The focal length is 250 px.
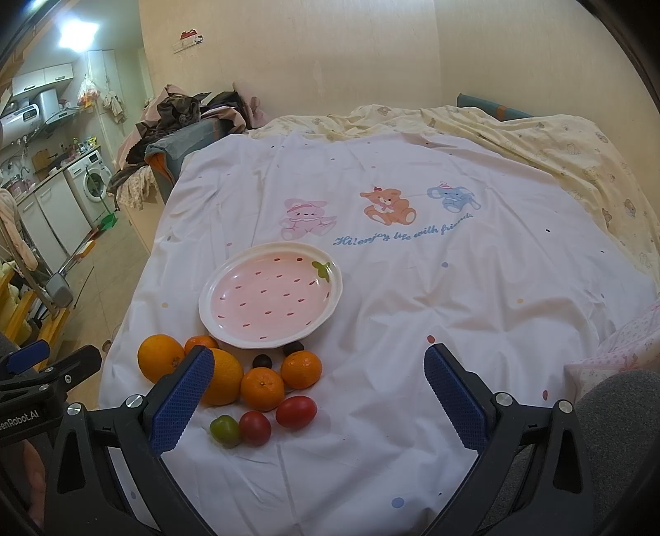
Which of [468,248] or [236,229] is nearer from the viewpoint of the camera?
[468,248]

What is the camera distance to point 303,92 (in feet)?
4.563

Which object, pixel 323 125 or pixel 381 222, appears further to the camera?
pixel 323 125

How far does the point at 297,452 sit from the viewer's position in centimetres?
18.3

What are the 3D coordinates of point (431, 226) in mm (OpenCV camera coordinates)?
(201, -87, 424)

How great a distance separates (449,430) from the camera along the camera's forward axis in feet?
0.595

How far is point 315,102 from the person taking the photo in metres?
1.450

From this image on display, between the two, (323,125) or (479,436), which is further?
(323,125)

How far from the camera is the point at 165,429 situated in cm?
6.0

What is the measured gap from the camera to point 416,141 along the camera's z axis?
2.619ft

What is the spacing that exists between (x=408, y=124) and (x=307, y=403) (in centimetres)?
120.0

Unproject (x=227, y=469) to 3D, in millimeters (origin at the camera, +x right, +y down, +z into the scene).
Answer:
(-85, 177, 170)

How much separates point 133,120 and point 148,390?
3.606 m

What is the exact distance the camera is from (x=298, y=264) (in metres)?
0.392

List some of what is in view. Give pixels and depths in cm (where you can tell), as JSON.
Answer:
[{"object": "green tomato", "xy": [225, 430], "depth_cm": 18.8}, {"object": "white sheet", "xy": [413, 289], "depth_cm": 32.8}, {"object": "pink strawberry-pattern plate", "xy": [210, 297], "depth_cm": 33.8}, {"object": "yellow quilt", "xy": [557, 149]}]

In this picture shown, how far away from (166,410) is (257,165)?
2.507ft

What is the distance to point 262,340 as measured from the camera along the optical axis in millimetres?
290

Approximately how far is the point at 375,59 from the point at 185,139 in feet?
4.923
